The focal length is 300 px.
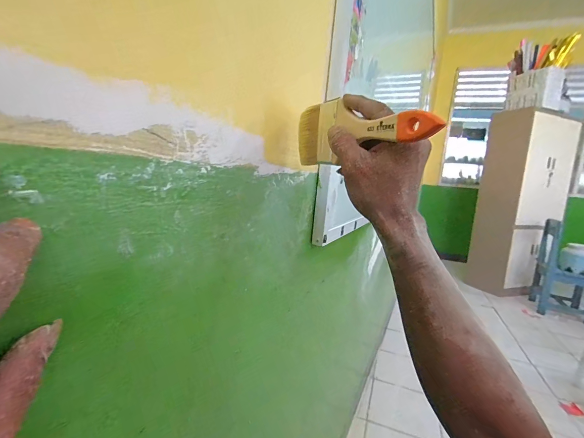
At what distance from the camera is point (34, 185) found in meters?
0.160

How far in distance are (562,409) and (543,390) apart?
122 mm

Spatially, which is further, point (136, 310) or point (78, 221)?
point (136, 310)

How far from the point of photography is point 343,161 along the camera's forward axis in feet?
0.963

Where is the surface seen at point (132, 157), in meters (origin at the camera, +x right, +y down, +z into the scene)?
(-0.110, -0.043, 0.208)

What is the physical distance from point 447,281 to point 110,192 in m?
0.298

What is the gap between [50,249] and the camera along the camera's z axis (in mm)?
171

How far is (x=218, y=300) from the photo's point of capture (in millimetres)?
324

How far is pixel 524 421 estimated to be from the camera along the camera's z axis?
26.5 centimetres

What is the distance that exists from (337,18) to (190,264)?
460 millimetres

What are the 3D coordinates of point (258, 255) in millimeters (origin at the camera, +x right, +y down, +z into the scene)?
(-42, 46, 382)

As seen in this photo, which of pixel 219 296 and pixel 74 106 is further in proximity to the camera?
pixel 219 296

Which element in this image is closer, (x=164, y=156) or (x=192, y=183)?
(x=164, y=156)

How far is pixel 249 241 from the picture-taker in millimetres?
362

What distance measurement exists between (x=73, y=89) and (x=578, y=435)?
2.083 metres

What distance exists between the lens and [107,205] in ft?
0.649

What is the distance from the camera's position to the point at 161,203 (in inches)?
9.29

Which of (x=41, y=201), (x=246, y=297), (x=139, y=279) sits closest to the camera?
(x=41, y=201)

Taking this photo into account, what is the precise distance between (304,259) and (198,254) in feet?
1.003

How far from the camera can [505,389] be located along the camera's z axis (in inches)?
10.72

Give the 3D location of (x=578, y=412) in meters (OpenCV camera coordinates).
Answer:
(1.434, 0.968, 1.517)

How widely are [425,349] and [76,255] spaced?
31.4cm

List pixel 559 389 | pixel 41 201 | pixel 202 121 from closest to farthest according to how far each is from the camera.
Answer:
pixel 41 201
pixel 202 121
pixel 559 389
